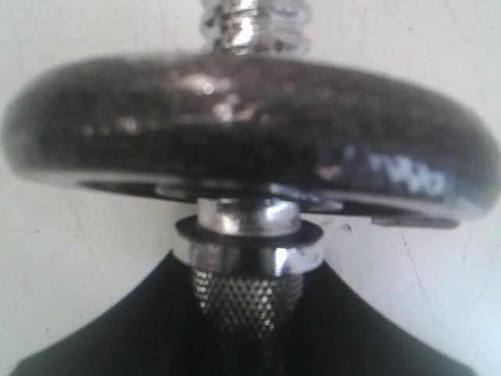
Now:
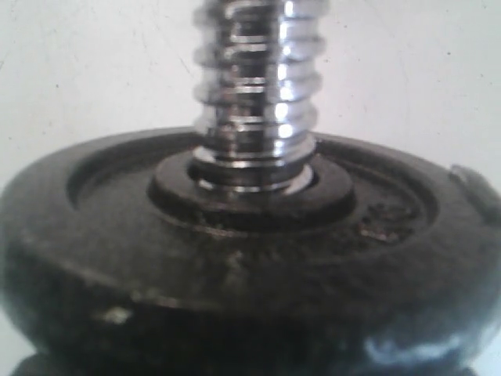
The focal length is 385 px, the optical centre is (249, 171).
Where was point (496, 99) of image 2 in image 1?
out of view
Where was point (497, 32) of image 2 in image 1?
out of view
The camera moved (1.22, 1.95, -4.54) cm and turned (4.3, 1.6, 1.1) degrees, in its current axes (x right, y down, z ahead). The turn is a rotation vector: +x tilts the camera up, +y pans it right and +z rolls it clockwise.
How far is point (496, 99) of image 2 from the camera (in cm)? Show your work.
Match in image 1: out of view, so can't triangulate
Depth ≈ 19.3 cm
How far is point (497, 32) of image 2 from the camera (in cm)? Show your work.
Match in image 1: out of view, so can't triangulate
Depth ≈ 19.4 cm
